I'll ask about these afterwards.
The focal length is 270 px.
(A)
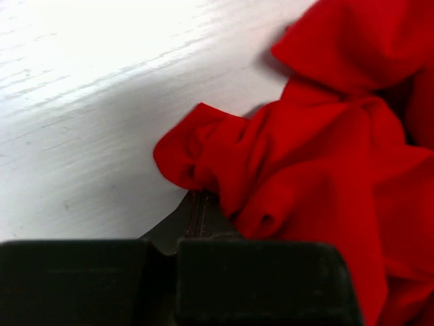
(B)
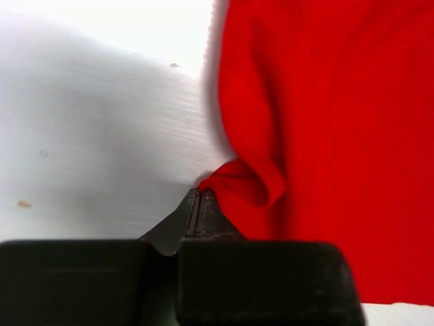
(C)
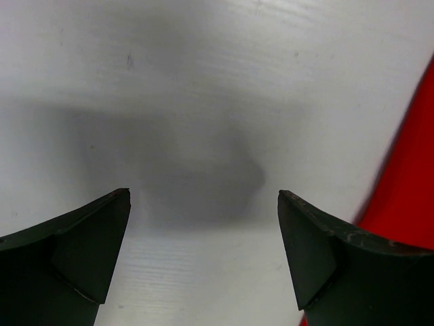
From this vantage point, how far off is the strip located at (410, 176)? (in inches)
6.9 inches.
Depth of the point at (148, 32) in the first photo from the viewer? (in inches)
4.7 inches.
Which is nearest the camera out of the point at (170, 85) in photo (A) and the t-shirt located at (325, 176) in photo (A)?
The t-shirt located at (325, 176) in photo (A).
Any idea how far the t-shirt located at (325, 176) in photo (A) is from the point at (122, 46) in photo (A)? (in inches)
4.1 inches.
